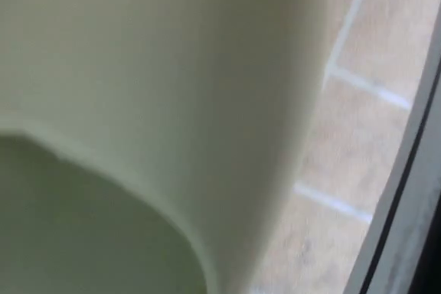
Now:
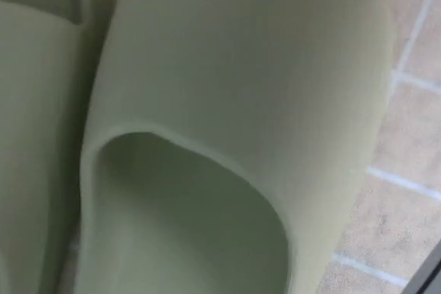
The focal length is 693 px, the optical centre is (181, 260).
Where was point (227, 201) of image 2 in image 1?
[117, 223]
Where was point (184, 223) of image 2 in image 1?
[59, 251]
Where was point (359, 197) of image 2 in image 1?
[279, 218]
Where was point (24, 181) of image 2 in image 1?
out of view
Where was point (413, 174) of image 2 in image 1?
[344, 192]
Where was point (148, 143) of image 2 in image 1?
[11, 143]
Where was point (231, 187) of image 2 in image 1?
[123, 205]
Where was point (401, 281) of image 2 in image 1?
out of view
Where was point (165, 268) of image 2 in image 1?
out of view
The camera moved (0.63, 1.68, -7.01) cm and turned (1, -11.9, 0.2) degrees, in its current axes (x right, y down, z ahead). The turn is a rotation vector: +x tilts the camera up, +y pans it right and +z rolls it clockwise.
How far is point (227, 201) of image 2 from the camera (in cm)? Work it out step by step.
In image 1: (117, 223)
Lens distortion: small
Without the rotation = (117, 223) rotated by (-1, 11.9, -0.2) degrees = (261, 235)
Parallax in x = 261 - 227 = 34 px
Pixels from centre = 261 - 181 = 80 px
Depth = (focal length * move right - pixels from centre * move ahead) / parallax = (693 * 0.63 - 80 * (-7.01)) / 34 = (436.59 - (-560.8)) / 34 = 997.39 / 34 = 29.3 cm
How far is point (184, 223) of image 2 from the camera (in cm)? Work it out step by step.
In image 1: (59, 251)
Lens distortion: small
Without the rotation = (59, 251) rotated by (-1, 11.9, -0.2) degrees = (204, 263)
Parallax in y = 263 - 223 = 40 px
Pixels from centre = 263 - 260 = 3 px
Depth = (focal length * move down - pixels from centre * move ahead) / parallax = (693 * 1.68 - 3 * (-7.01)) / 40 = (1164.24 - (-21.03)) / 40 = 1185.27 / 40 = 29.6 cm
